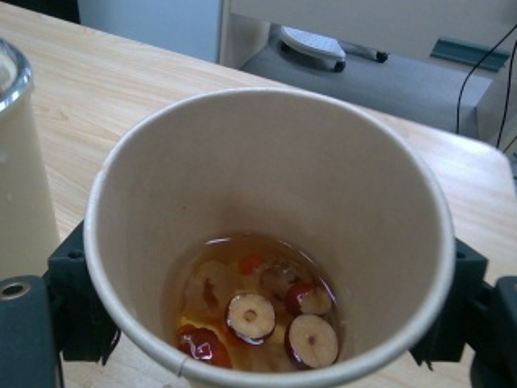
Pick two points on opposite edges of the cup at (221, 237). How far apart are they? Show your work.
Actual size ≈ 7.1 cm
Edge pixels: (84, 237), (453, 237)
Size in the image = 453 - 84 = 369 px
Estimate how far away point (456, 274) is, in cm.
6.9
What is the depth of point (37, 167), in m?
0.132
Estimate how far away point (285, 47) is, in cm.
199.3
